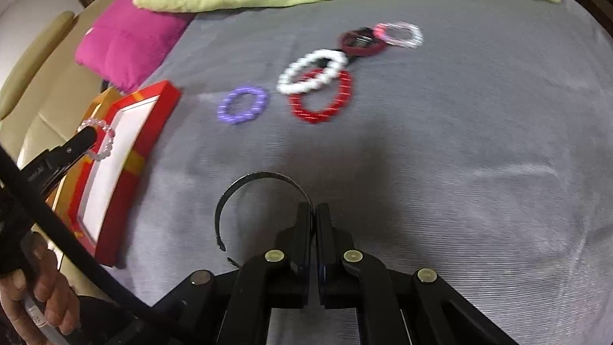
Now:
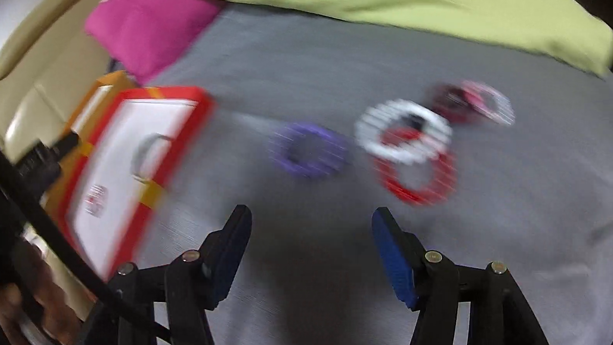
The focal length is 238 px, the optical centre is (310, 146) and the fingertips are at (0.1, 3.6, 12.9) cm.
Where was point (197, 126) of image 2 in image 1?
[169, 111]
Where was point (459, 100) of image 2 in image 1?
[363, 37]
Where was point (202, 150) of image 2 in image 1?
[172, 126]
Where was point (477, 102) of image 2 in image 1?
[383, 35]
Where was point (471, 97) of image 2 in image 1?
[378, 33]
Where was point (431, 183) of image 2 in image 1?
[331, 103]
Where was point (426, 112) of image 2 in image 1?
[331, 53]
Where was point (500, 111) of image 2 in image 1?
[407, 37]
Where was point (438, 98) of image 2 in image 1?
[347, 41]
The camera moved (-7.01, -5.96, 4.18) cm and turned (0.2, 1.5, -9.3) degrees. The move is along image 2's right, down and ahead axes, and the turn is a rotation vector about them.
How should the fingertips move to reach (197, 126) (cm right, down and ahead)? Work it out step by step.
Same point in image 1: (169, 111)
Lens distortion: too large to triangulate
Estimated depth ≈ 23.8 cm
Right of the camera ≈ -12.2 cm
Down from the camera ≈ -2.2 cm
Offset = (right, down, depth) − fingertips = (-12.2, -2.2, 23.8) − (0.1, 3.6, 12.9) = (-12.3, -5.8, 10.9) cm
Between the fingers? no
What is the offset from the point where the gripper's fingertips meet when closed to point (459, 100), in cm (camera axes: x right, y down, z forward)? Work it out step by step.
Same point in image 1: (363, 37)
Lens distortion: too large to triangulate
Estimated depth ≈ 18.7 cm
Right of the camera ≈ 13.9 cm
Down from the camera ≈ -4.3 cm
Offset = (right, down, depth) − fingertips = (13.9, -4.3, 18.7) − (0.1, 3.6, 12.9) = (13.8, -7.9, 5.8) cm
Between the fingers? no
